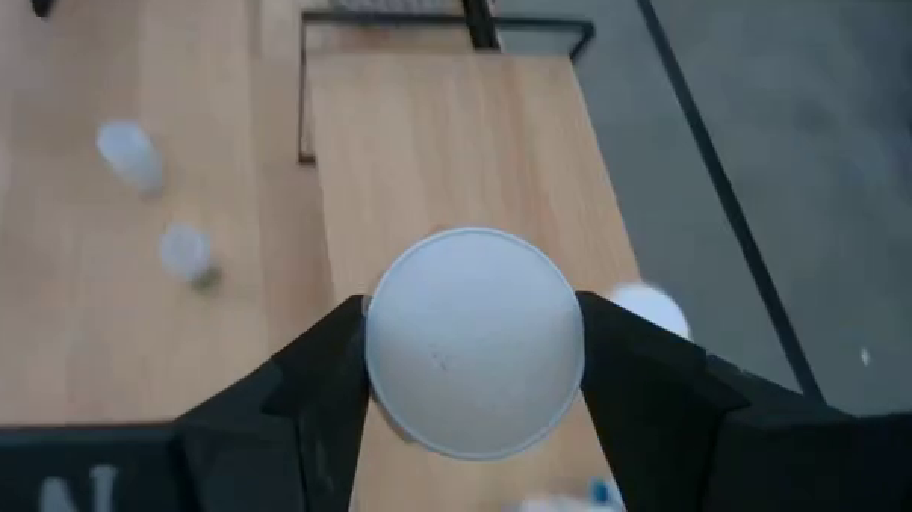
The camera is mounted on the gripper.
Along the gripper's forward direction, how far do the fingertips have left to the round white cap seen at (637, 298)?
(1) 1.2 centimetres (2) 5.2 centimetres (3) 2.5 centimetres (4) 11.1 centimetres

4

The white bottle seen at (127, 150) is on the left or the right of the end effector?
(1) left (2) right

1

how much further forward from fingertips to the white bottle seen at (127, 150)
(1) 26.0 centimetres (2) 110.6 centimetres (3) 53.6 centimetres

1

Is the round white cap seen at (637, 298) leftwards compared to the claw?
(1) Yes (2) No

2

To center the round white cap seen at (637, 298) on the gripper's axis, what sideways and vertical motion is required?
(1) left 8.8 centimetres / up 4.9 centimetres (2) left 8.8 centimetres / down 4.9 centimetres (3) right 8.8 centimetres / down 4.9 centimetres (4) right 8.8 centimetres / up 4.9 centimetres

3

